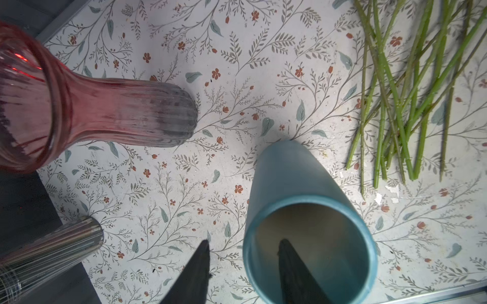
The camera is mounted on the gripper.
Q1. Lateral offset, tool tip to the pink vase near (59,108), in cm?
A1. Left: 12.4 centimeters.

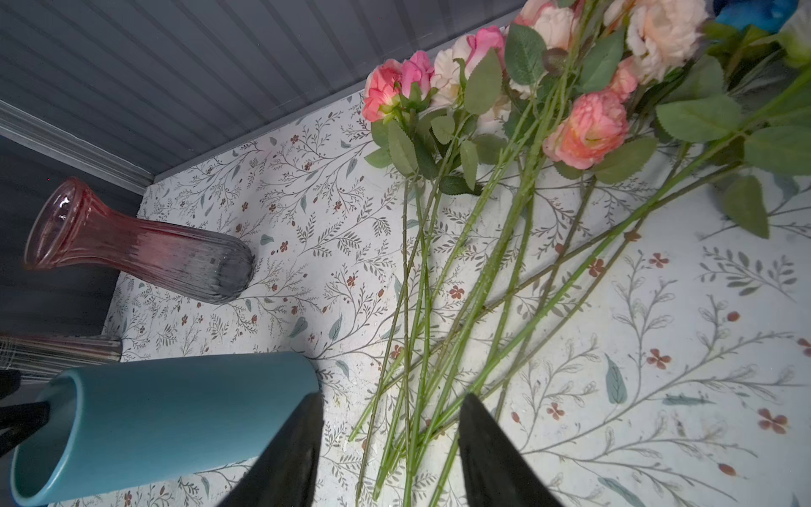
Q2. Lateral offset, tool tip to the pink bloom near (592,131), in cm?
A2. Right: 17.2 centimeters.

